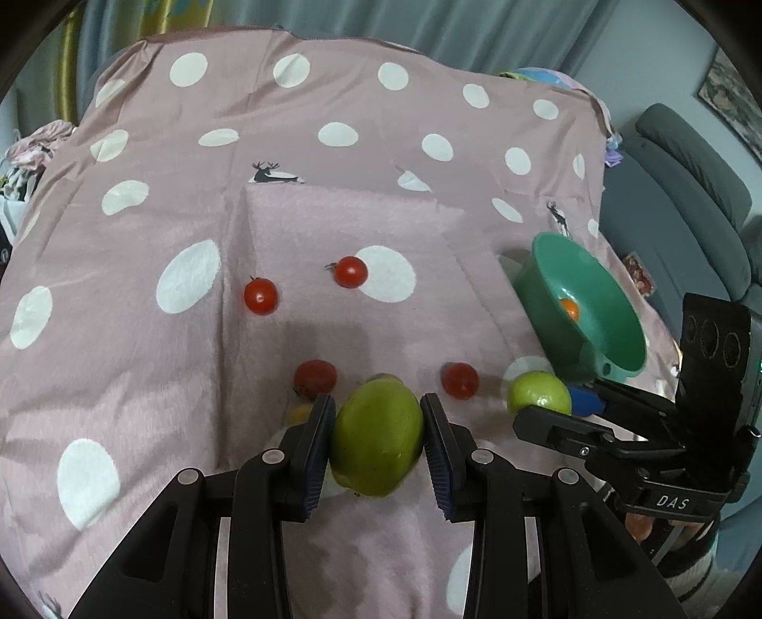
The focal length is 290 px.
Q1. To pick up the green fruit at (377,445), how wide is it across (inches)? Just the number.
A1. 1.2

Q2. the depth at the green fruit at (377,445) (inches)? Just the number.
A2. 3.5

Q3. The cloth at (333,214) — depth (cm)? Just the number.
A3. 29.1

